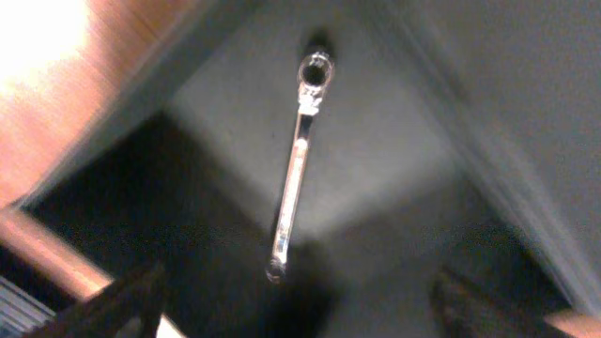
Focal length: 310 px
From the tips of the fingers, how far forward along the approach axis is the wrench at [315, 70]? Still 0.102 m.
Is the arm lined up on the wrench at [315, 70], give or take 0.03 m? no
